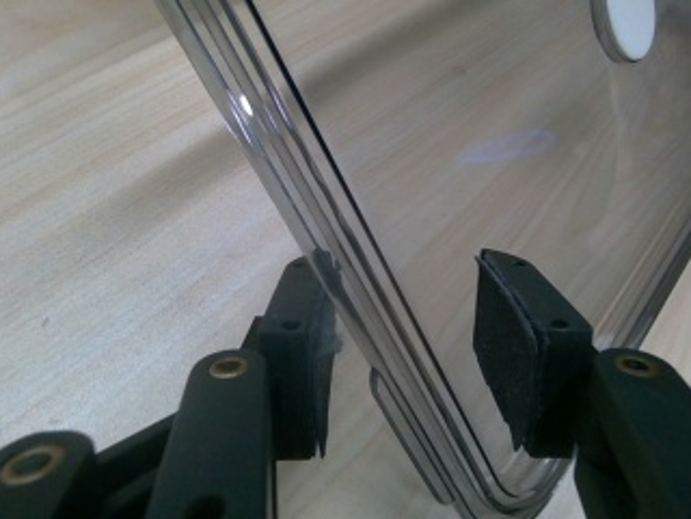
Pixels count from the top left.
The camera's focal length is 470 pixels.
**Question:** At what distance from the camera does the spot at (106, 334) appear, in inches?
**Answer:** 4.8 inches

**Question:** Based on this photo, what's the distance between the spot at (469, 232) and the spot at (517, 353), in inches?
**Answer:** 3.7 inches

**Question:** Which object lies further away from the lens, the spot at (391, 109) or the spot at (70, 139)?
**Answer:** The spot at (391, 109)

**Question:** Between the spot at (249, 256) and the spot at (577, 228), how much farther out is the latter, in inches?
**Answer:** 1.7 inches

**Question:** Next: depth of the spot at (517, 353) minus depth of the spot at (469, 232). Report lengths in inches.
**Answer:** -3.5 inches

